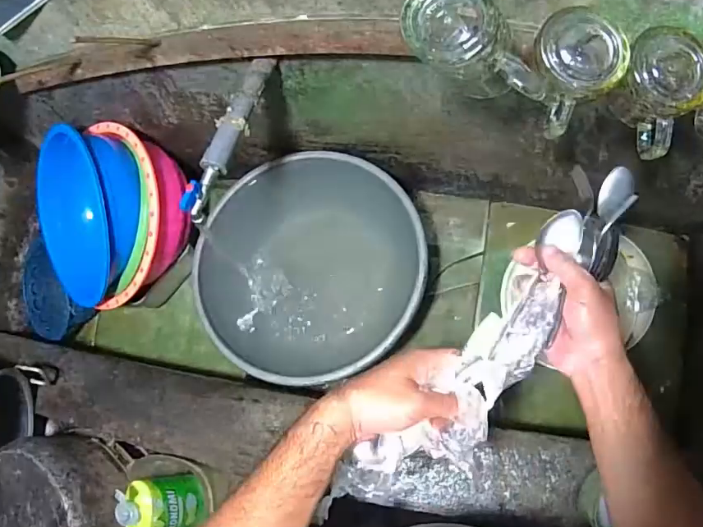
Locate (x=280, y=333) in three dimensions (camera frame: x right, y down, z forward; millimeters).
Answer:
(-112, 107, 779)

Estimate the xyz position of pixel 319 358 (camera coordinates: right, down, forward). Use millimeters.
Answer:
(-50, 145, 767)

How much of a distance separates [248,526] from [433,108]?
0.56 metres

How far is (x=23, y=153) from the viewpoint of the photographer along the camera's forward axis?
0.98m

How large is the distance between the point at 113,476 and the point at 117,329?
0.42 meters

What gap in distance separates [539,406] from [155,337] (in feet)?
2.57

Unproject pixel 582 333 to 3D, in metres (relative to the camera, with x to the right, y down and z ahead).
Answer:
(0.204, 0.058, 0.412)

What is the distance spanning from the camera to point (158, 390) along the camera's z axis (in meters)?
0.76

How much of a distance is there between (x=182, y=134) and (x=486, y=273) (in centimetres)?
60.0

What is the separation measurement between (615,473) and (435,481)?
12.16 inches

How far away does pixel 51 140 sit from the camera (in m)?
0.77

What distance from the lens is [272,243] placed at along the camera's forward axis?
2.645 feet

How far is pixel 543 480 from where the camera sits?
23.68 inches

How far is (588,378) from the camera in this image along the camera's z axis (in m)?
0.40

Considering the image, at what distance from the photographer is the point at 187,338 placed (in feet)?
3.24

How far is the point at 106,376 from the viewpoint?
30.34 inches

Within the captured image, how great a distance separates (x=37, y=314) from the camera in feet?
3.36
